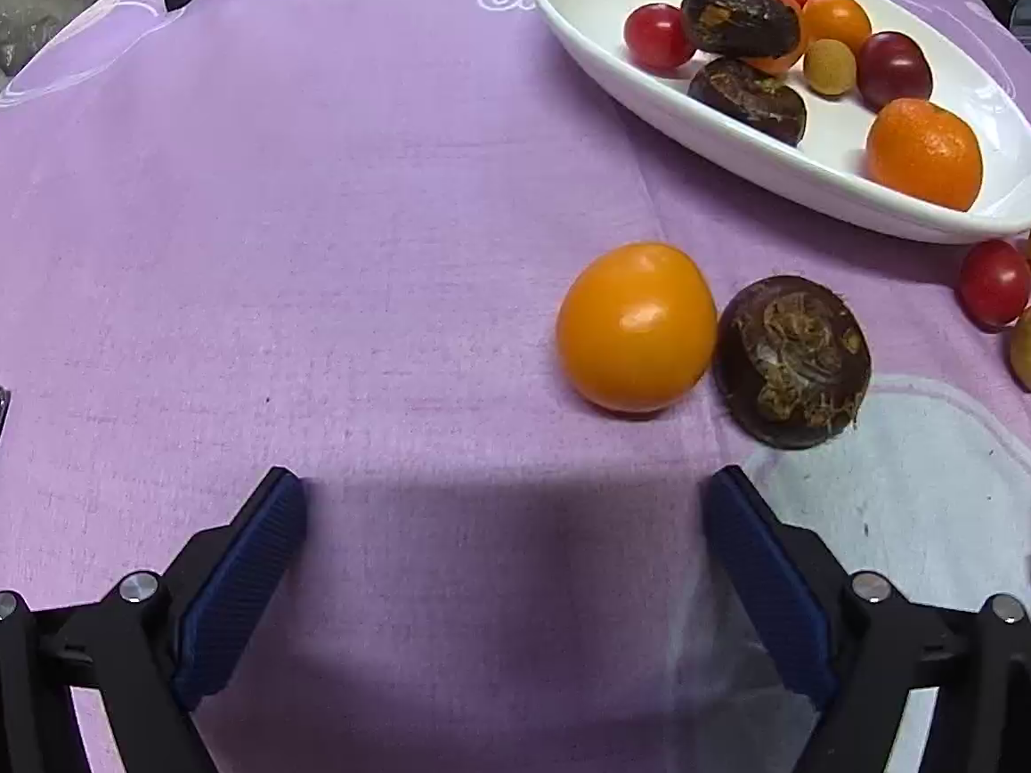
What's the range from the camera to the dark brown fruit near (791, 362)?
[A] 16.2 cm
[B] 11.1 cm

[B] 11.1 cm

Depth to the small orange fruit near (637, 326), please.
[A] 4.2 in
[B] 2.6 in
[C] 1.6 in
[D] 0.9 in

[A] 4.2 in

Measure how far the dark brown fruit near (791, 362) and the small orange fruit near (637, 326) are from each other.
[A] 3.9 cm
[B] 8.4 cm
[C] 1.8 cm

[A] 3.9 cm

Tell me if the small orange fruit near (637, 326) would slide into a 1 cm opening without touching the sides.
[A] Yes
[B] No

[B] No

